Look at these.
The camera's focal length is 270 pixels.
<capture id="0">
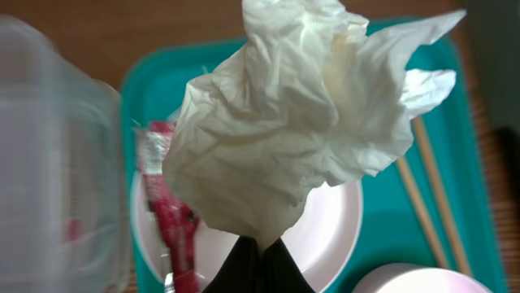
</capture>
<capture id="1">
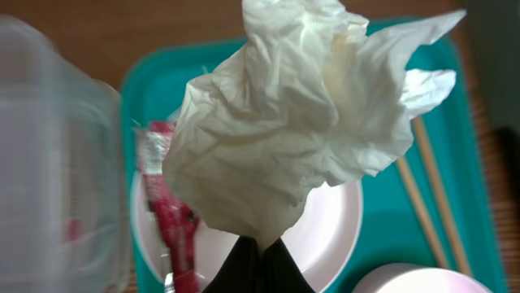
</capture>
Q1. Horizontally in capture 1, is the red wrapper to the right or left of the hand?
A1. left

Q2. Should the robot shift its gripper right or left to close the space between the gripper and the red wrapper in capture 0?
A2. left

